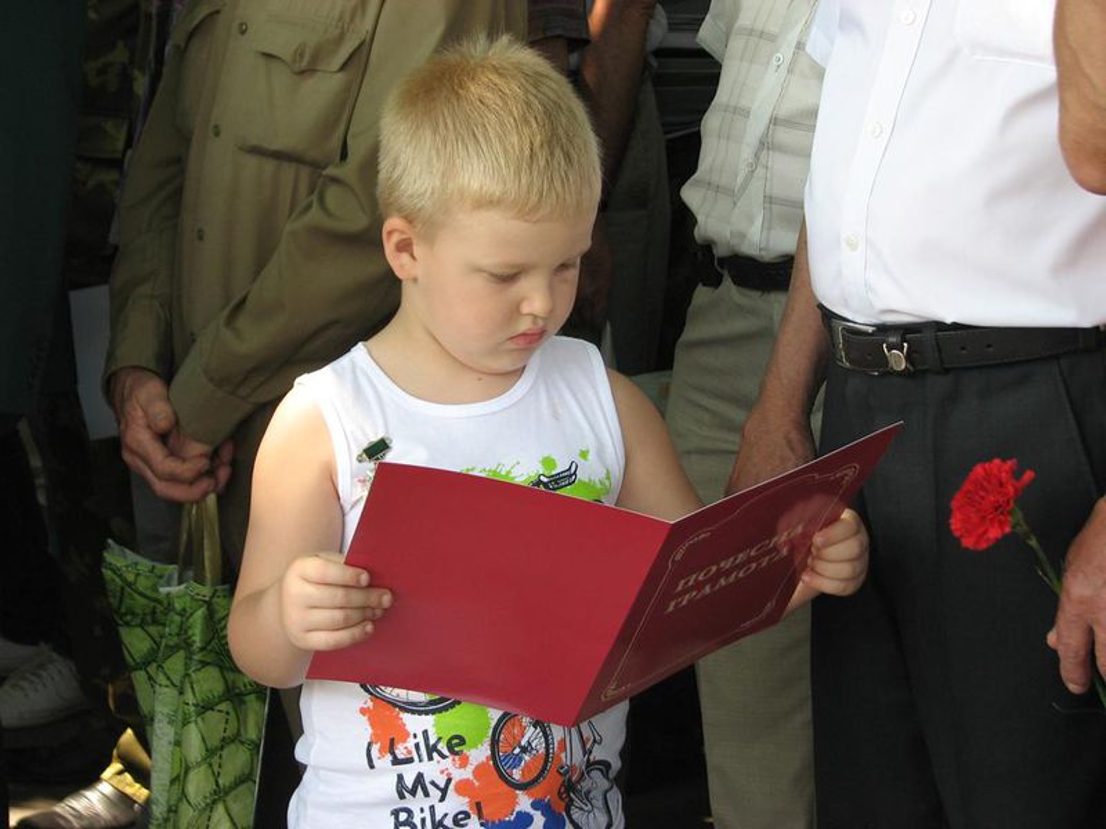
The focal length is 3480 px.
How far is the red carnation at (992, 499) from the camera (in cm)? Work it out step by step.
Edges: (1005, 458), (969, 550)
Real size ≈ 7.6 cm
Apparent size = √((1005 − 969)² + (550 − 458)²) = 99 px
Depth = focal length × real size ÷ apparent size = 3480 × 7.6 ÷ 99 = 267.2 cm
